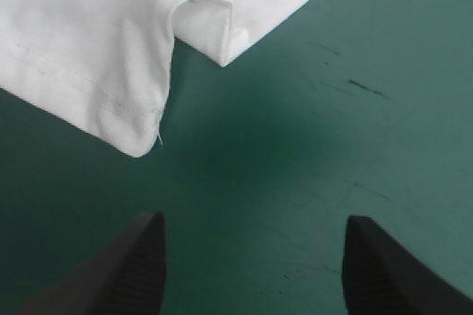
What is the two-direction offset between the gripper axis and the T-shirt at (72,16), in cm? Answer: left: 8.0 centimetres and up: 4.8 centimetres
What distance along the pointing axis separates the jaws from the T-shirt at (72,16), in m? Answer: 0.103 metres
